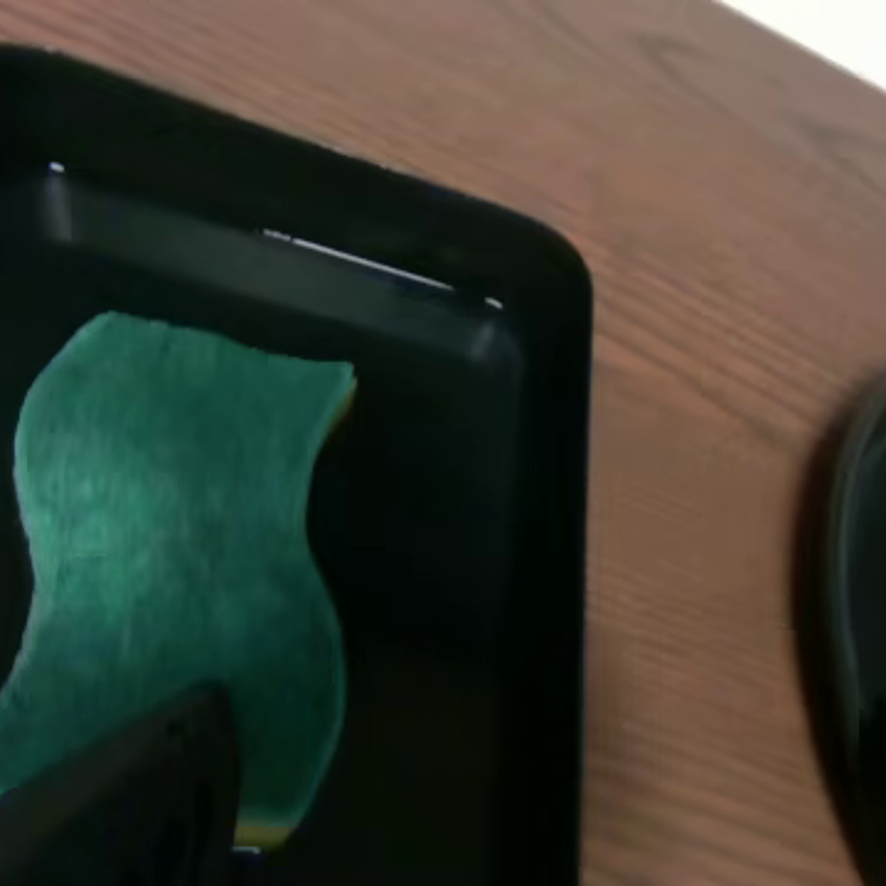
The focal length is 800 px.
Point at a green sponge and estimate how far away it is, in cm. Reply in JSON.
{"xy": [175, 422], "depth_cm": 19.1}
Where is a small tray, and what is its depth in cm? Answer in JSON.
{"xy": [43, 198], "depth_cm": 23.7}
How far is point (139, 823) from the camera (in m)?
0.07
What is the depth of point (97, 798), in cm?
6.7
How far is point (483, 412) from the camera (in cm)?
26.1
